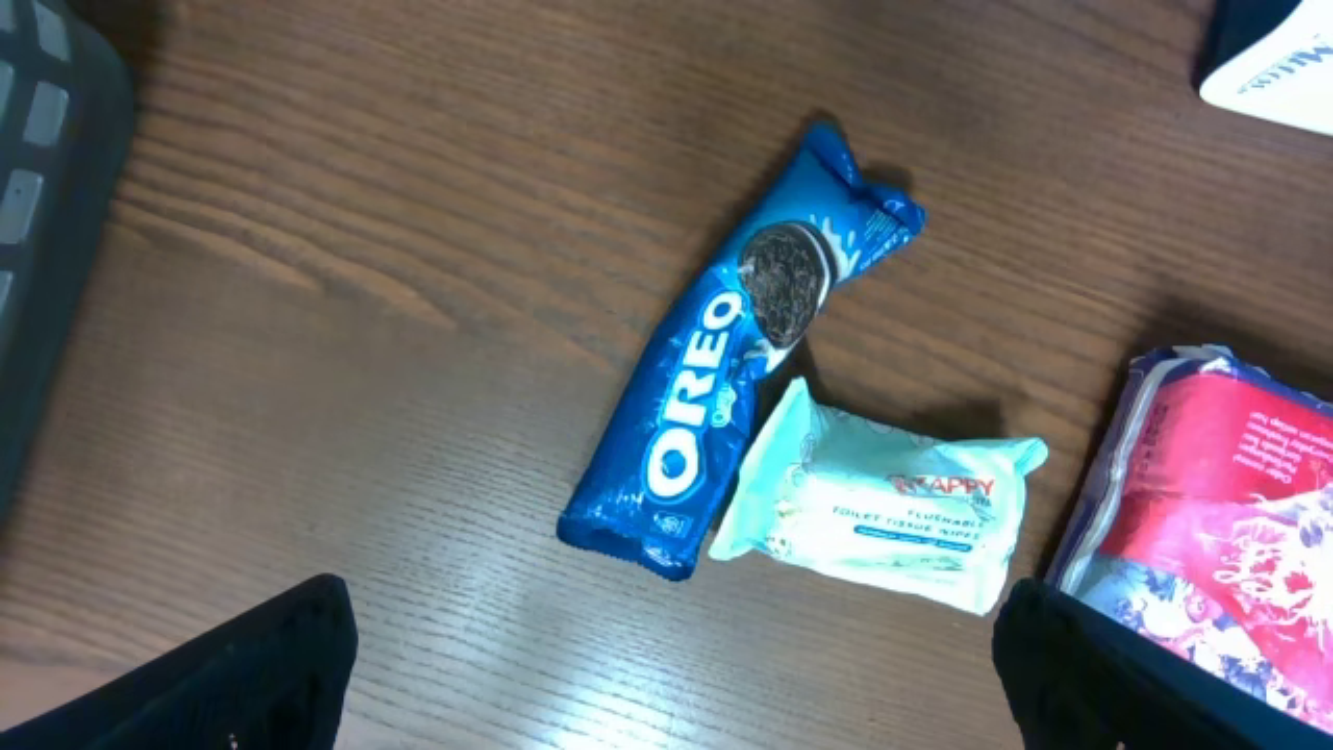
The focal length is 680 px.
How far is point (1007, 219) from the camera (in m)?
0.292
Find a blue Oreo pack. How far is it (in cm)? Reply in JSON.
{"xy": [830, 219], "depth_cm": 26.2}
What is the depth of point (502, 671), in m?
0.301
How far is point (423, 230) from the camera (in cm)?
28.8
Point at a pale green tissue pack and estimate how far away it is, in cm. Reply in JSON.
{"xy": [882, 507], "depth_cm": 26.1}
